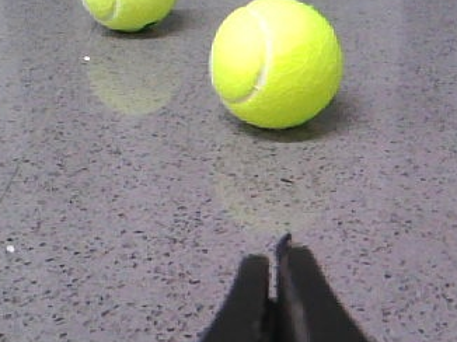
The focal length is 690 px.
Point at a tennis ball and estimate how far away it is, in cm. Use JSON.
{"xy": [275, 63], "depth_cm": 32.3}
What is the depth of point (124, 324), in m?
0.229
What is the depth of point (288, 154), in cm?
33.3
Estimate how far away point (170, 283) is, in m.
0.247
